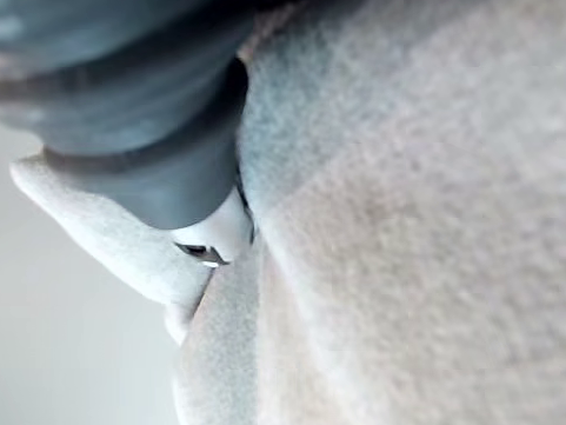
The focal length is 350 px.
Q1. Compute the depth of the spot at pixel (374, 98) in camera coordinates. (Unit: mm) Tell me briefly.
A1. The spot at pixel (374, 98) sits 73mm from the camera.

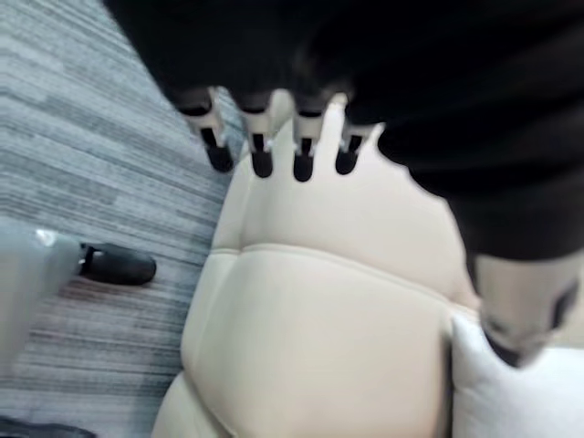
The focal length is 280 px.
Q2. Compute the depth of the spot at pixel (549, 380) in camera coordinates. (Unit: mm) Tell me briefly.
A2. The spot at pixel (549, 380) sits 337mm from the camera.

